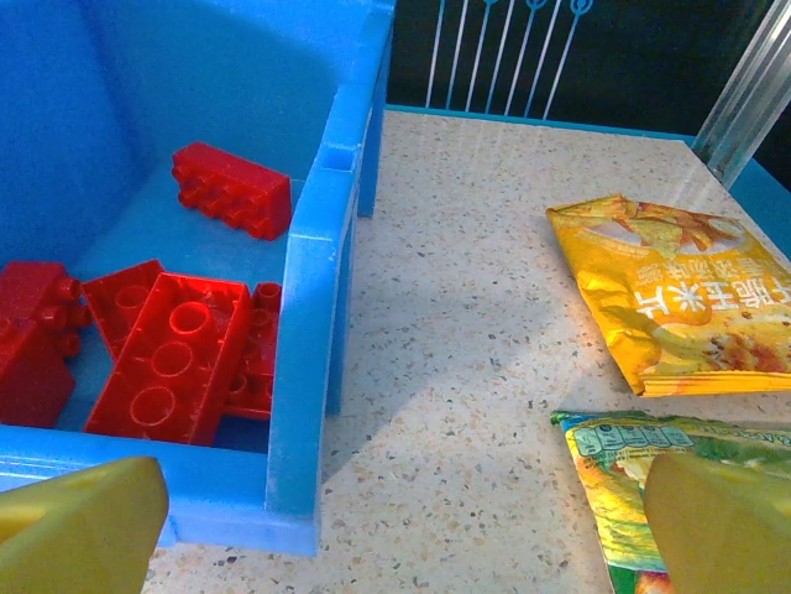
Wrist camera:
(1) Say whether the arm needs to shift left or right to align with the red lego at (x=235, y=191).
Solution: Going by the photo, left.
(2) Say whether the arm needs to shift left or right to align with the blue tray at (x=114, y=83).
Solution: Going by the photo, left.
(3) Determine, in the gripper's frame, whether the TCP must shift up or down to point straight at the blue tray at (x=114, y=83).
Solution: In the end effector's frame, pointing straight at the blue tray at (x=114, y=83) requires the gripper to move up.
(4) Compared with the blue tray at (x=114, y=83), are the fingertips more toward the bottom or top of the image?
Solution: The fingertips are nearer the bottom of the image than the blue tray at (x=114, y=83).
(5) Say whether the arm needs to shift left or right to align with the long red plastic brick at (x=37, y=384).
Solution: Going by the photo, left.
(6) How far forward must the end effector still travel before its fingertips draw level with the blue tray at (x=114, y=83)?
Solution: 20.6 cm.
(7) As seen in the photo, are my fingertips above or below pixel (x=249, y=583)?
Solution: In the photo, the fingertips are above pixel (x=249, y=583).
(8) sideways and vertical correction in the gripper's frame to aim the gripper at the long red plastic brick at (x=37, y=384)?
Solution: It's 12.8 cm to the left and 2.8 cm down.
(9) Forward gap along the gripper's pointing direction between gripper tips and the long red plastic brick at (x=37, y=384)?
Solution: About 6.9 cm along the axis.
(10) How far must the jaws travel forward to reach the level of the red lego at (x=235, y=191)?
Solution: That'd be 18.2 cm.
